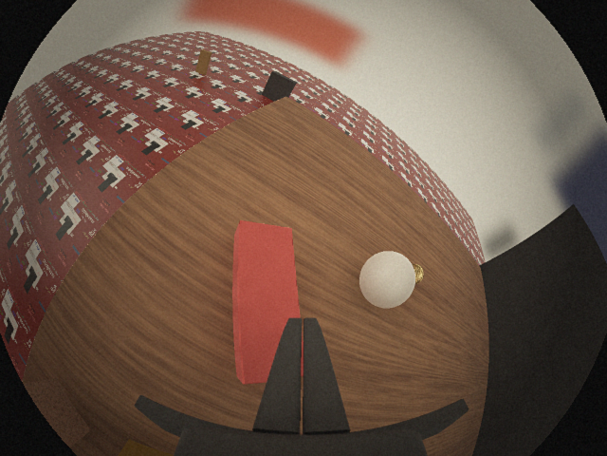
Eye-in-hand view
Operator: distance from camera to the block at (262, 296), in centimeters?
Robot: 12.7 centimeters
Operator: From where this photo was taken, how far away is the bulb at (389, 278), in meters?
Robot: 0.161 meters
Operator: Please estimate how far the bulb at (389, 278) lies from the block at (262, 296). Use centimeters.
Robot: 10.9 centimeters
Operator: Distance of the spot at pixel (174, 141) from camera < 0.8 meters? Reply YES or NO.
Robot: NO
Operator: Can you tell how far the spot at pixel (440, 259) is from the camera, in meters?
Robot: 0.333 meters
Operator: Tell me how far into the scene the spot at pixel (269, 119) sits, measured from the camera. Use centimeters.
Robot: 28.6 centimeters
